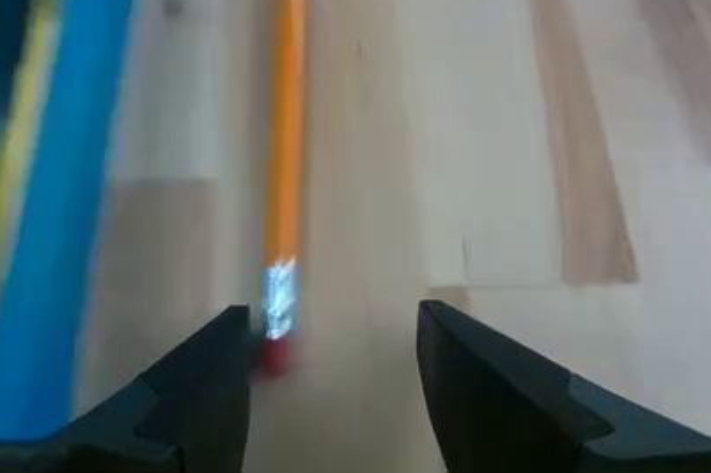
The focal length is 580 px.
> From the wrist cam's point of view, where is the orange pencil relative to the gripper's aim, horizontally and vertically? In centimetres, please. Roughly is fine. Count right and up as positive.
-1, 2
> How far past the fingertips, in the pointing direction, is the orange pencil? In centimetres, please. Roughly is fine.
3
